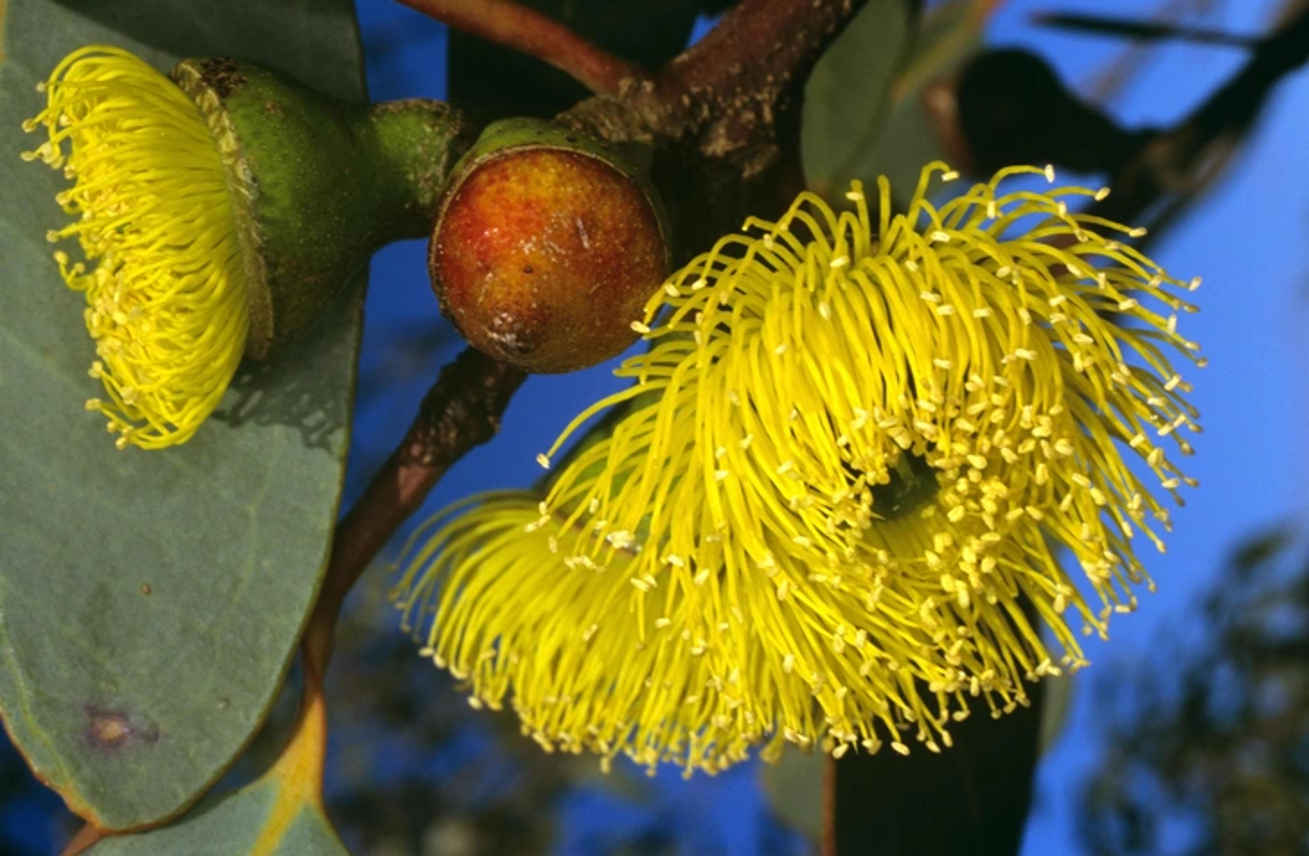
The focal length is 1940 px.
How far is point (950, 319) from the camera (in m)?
0.168
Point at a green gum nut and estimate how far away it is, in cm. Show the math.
Location: (317, 184)
Endpoints: (299, 83), (331, 299)
Size in the image = √((331 − 299)² + (299 − 83)²) = 218 px
Physical size ≈ 1.9 cm
Distance from the camera = focal length × physical size ÷ size in the image = 1940 × 1.9 ÷ 218 = 16.9 cm
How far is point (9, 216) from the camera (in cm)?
18.3
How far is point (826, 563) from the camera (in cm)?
17.1
